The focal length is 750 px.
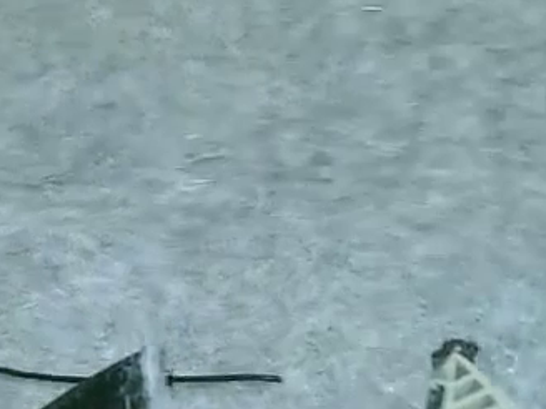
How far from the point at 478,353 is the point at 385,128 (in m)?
0.068

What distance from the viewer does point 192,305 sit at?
0.214 meters

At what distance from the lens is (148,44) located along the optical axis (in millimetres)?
201

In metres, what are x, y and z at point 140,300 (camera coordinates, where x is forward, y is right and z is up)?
(0.214, -0.038, -0.028)

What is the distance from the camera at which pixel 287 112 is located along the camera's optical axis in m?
0.204

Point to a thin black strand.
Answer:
(9, 371)

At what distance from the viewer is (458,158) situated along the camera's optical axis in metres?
0.206

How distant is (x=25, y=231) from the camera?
8.30 inches

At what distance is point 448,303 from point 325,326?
0.110 feet

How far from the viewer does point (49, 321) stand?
8.50 inches

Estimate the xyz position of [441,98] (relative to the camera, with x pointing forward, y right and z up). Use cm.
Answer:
(20.3, 4.2, 2.7)

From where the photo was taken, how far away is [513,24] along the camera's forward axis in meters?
0.200

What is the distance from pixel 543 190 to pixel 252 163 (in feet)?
0.246

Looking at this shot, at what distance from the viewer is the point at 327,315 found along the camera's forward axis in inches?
8.41

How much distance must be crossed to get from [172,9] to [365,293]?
0.093 meters
